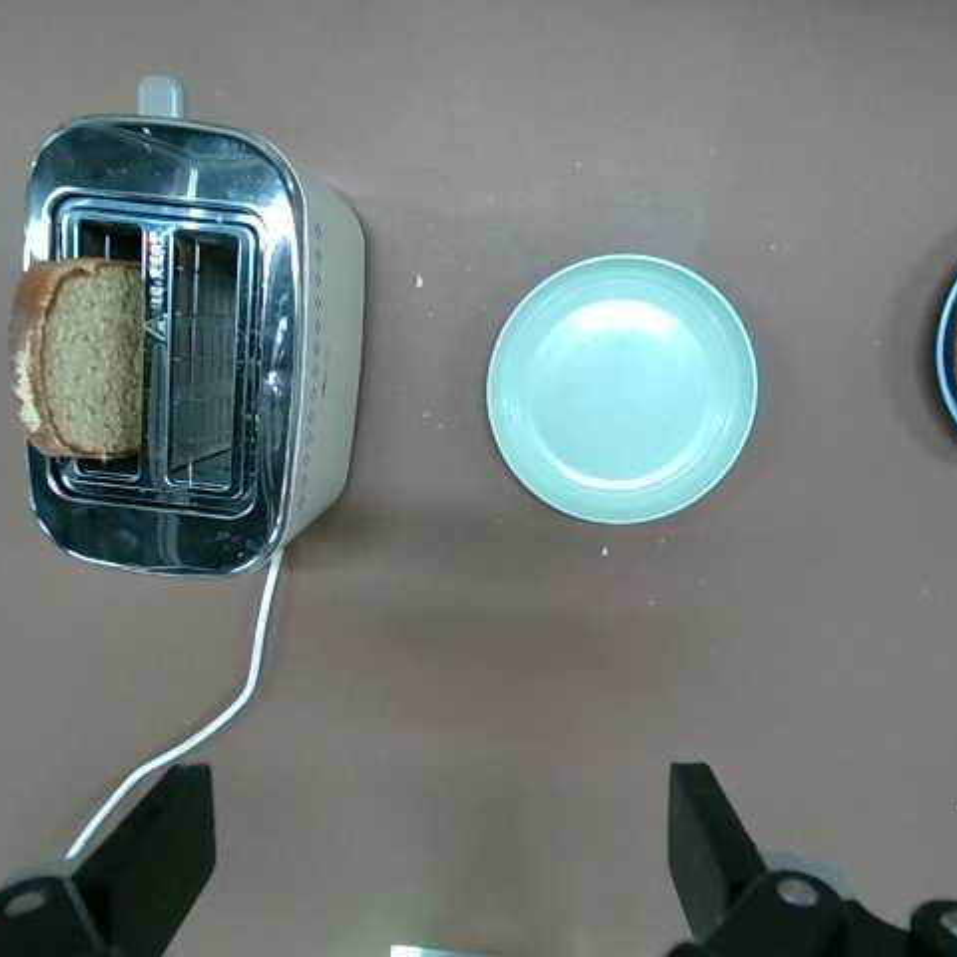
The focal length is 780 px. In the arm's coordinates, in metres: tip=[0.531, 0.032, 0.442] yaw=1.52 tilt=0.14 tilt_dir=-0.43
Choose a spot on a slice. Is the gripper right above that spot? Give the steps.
Slice: at (76, 308)
Where the gripper would land: (508, 446)
Error right in the image ~ -0.212 m
Error up in the image ~ 0.105 m
Image right, in the arm's axes = (cos(yaw), sin(yaw)) = (cos(1.52), sin(1.52)) = (0.051, 0.999)
Image up, in the arm's axes = (-sin(yaw), cos(yaw)) = (-0.999, 0.051)
Move = error right * image right + error up * image up = -0.212 * (0.051, 0.999) + 0.105 * (-0.999, 0.051) = (-0.116, -0.206) m
New position = tip + move = (0.531, 0.032) + (-0.116, -0.206) = (0.415, -0.174) m
Length of the move = sqrt((-0.116)**2 + (-0.206)**2) = 0.236 m
Lined up (within 0.02 m)? 0.236 >= 0.02, so no
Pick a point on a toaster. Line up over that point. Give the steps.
Toaster: at (244, 248)
Where the gripper would land: (508, 446)
Error right in the image ~ -0.132 m
Error up in the image ~ 0.134 m
Image right, in the arm's axes = (cos(yaw), sin(yaw)) = (cos(1.52), sin(1.52)) = (0.051, 0.999)
Image up, in the arm's axes = (-sin(yaw), cos(yaw)) = (-0.999, 0.051)
Move = error right * image right + error up * image up = -0.132 * (0.051, 0.999) + 0.134 * (-0.999, 0.051) = (-0.141, -0.125) m
New position = tip + move = (0.531, 0.032) + (-0.141, -0.125) = (0.390, -0.093) m
Length of the move = sqrt((-0.141)**2 + (-0.125)**2) = 0.188 m
Lined up already (within 0.02 m)? 0.188 >= 0.02, so no
